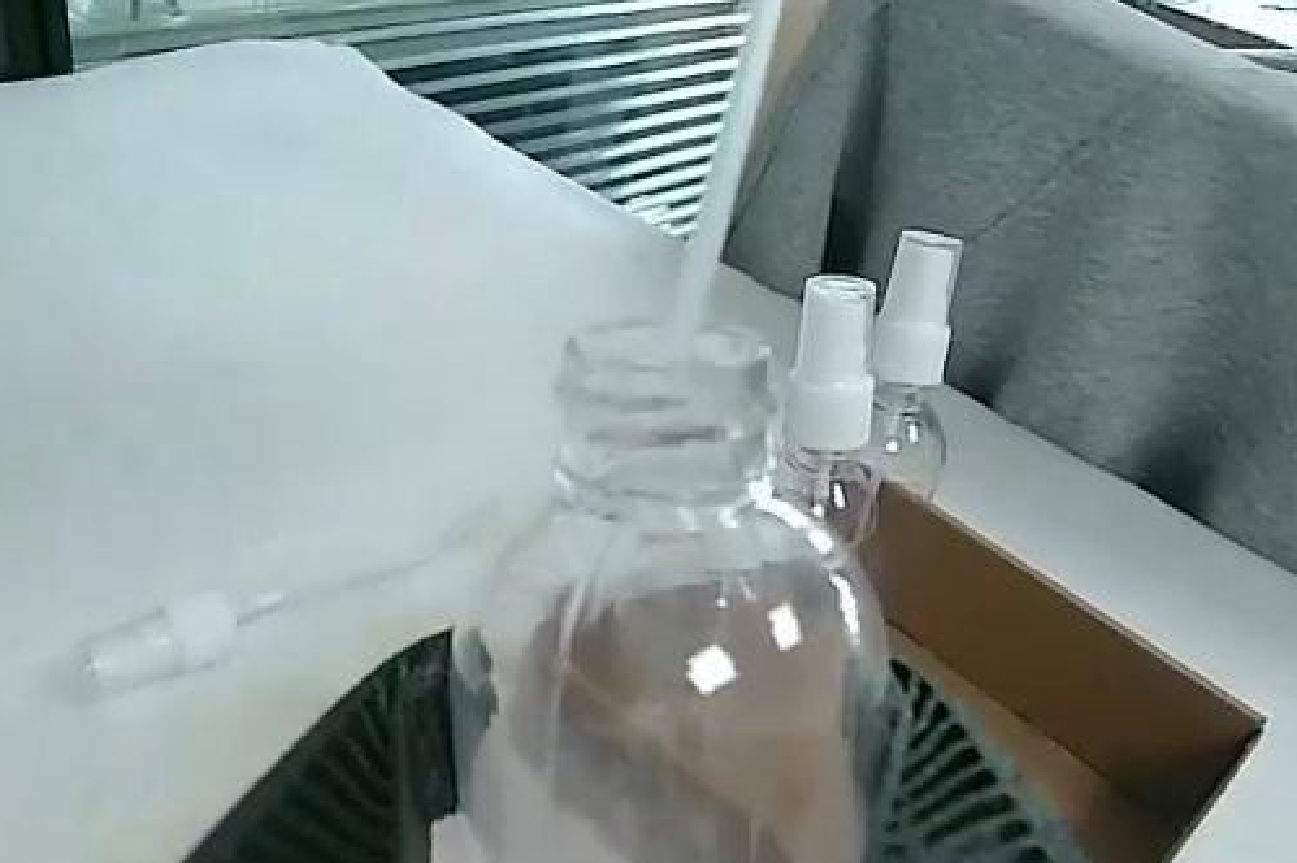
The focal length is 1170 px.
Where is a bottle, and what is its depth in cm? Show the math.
Location: (671, 674)
Opposite edges: (453, 716), (882, 716)
Size in pixels = 882 − 453 = 429 px
True size ≈ 4.4 cm
Distance from the camera = focal length × true size / size in pixels = 1170 × 4.4 / 429 = 12.0 cm
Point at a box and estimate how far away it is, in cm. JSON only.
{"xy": [1129, 744], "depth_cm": 39.5}
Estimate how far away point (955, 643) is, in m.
0.43
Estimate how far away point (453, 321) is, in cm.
53.5
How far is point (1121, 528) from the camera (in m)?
0.54
